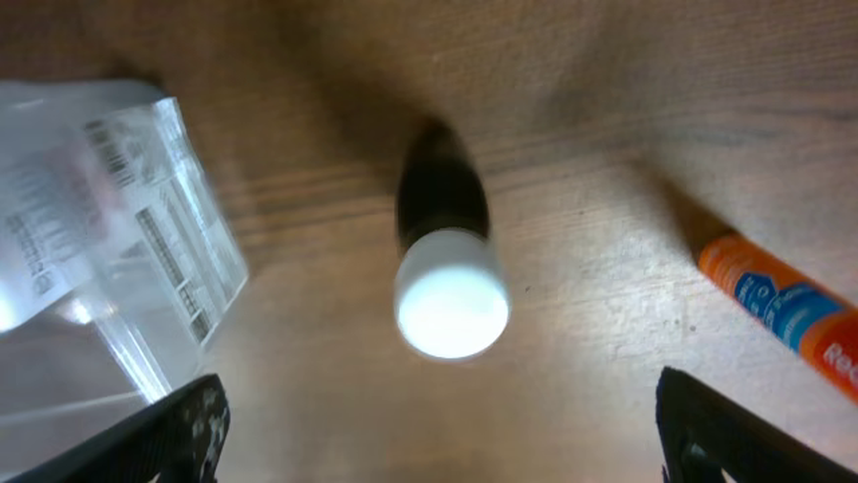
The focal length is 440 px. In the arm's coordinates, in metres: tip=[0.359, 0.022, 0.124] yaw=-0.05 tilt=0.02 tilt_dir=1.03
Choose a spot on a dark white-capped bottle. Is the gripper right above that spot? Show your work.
Dark white-capped bottle: pixel (451, 303)
Where the gripper would land: (424, 341)
Error right in the image ≈ 0.006 m
Error up in the image ≈ 0.011 m
Image right, in the arm's axes = (cos(yaw), sin(yaw)) = (cos(-0.05), sin(-0.05)) = (0.999, -0.050)
Image up, in the arm's axes = (-sin(yaw), cos(yaw)) = (0.050, 0.999)
Move = error right × image right + error up × image up = 0.006 × (0.999, -0.050) + 0.011 × (0.050, 0.999) = (0.007, 0.011) m
New position = tip + move = (0.359, 0.022) + (0.007, 0.011) = (0.366, 0.033) m
Length of the move = √(0.007² + 0.011²) = 0.013 m
Lined up (within 0.02 m)? 0.013 < 0.02, so yes
